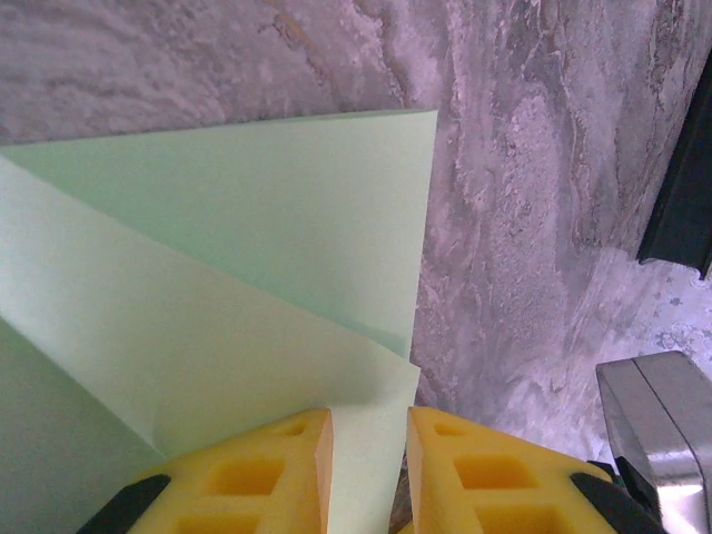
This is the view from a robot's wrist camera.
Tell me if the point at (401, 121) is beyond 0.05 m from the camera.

Yes.

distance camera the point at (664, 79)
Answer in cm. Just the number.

24.1

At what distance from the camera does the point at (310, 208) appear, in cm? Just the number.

7.6

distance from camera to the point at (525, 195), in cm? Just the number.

15.1

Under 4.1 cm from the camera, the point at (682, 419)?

No.

